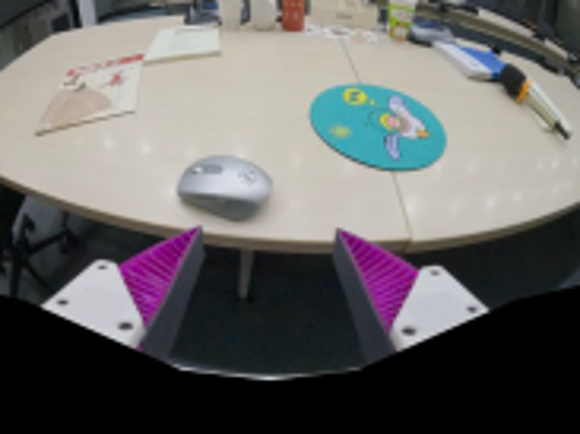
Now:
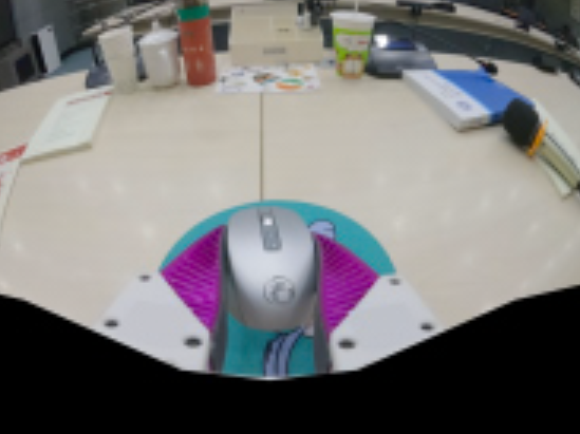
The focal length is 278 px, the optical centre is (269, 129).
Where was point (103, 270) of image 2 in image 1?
[266, 110]
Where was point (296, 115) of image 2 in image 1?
[367, 53]
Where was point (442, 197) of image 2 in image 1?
[460, 101]
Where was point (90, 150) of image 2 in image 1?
[219, 56]
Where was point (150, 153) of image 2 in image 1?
[275, 60]
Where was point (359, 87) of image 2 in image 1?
[404, 47]
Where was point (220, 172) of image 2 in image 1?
[330, 71]
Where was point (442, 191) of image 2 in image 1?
[459, 99]
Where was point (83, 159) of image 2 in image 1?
[217, 61]
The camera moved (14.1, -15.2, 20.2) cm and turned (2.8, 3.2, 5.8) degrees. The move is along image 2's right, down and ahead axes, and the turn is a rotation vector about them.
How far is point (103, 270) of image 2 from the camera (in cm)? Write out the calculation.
Match in image 1: (266, 110)
Lens distortion: too large to triangulate
Estimated depth: about 21.8 cm
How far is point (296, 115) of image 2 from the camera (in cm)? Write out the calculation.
Match in image 1: (367, 53)
Lens distortion: too large to triangulate
Estimated depth: about 45.0 cm
